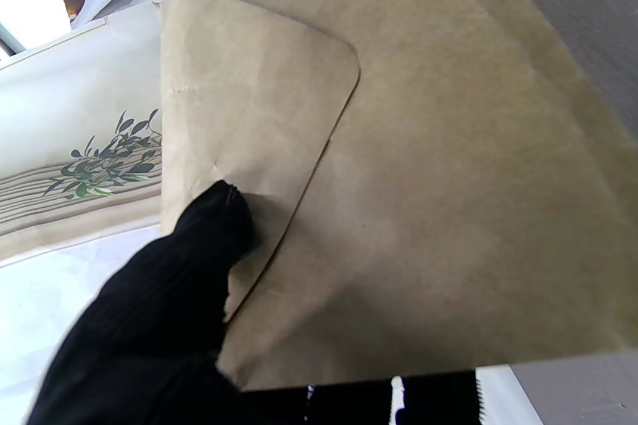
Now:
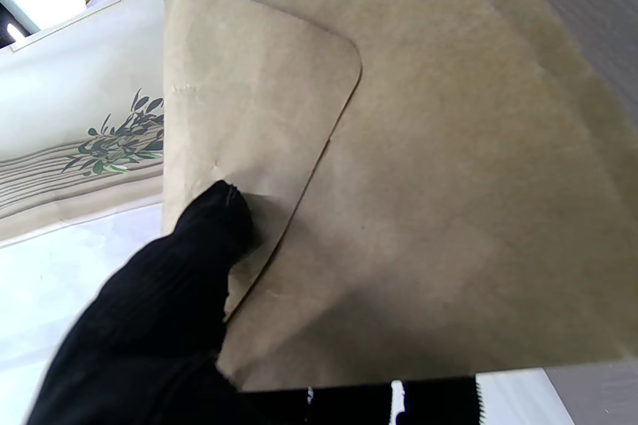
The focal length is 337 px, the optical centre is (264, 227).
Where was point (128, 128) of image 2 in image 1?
[112, 150]
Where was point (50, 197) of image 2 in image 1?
[30, 221]
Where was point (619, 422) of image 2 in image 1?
out of view
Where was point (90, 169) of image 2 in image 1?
[73, 192]
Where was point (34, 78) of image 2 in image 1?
[17, 98]
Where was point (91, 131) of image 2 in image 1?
[74, 152]
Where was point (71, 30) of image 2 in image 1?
[55, 51]
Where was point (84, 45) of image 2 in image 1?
[68, 67]
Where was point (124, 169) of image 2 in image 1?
[109, 192]
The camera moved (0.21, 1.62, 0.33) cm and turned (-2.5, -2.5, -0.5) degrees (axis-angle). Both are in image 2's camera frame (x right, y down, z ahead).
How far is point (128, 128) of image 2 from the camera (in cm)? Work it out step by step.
Same point in image 1: (112, 150)
Lens distortion: small
Without the rotation = (112, 150) rotated by (2.5, 2.5, 0.5) degrees = (129, 135)
Shift in y = 135 - 128 = 7 px, too small to triangulate
Depth by eye: about 82.8 cm
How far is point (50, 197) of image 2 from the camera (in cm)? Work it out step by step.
Same point in image 1: (30, 221)
Lens distortion: small
Without the rotation = (30, 221) rotated by (2.5, 2.5, 0.5) degrees = (51, 205)
Shift in y = 205 - 197 = 8 px, too small to triangulate
Depth by eye: about 70.1 cm
